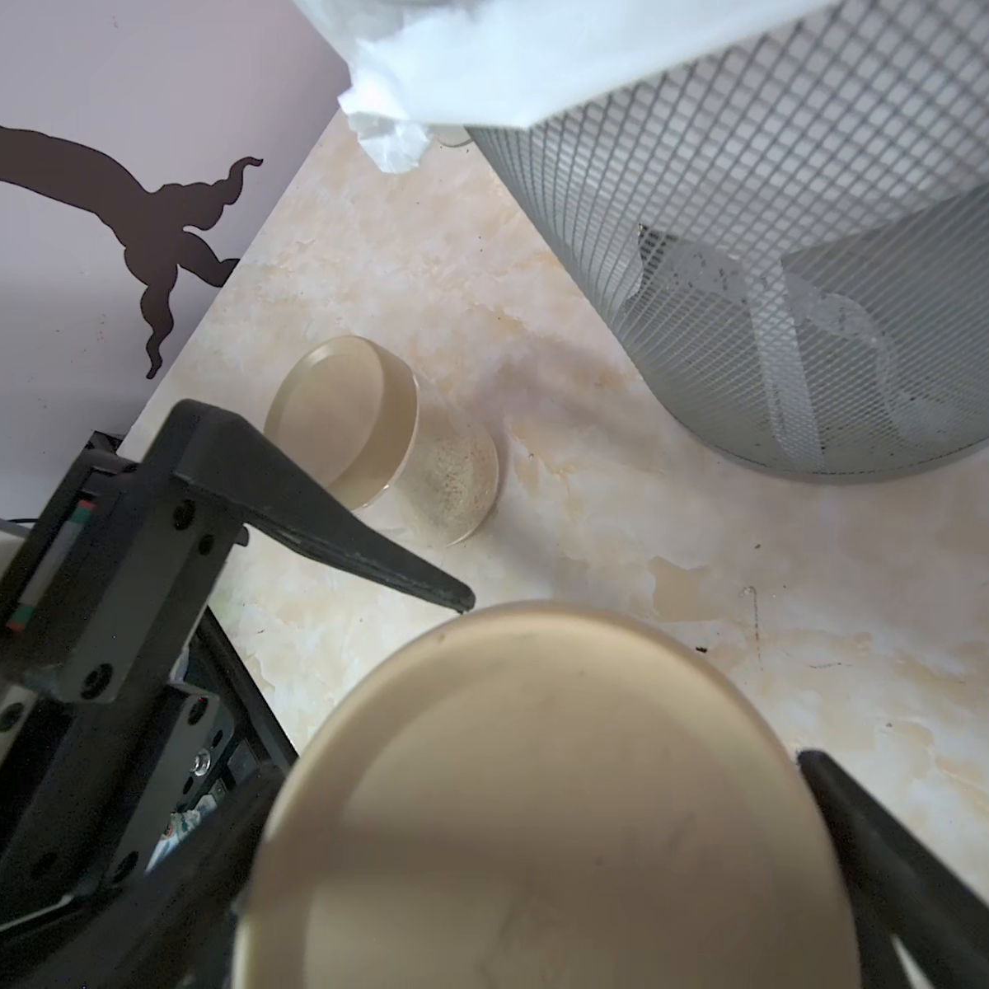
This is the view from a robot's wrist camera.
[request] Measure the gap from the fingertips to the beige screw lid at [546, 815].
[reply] 1.2 cm.
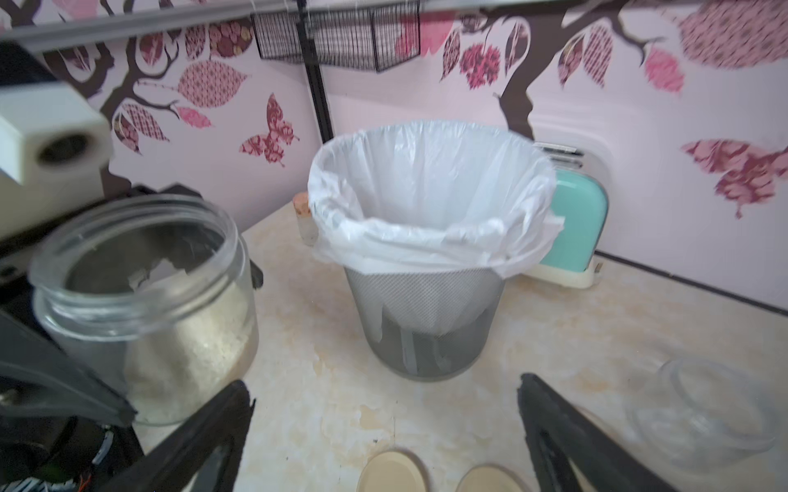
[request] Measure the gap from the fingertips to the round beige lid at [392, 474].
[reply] 33.3 cm.
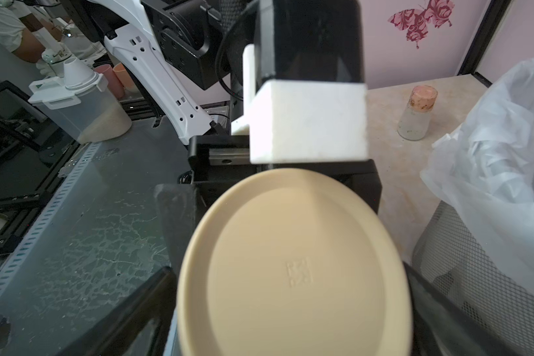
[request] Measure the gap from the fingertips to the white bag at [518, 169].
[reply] 17.0 cm.
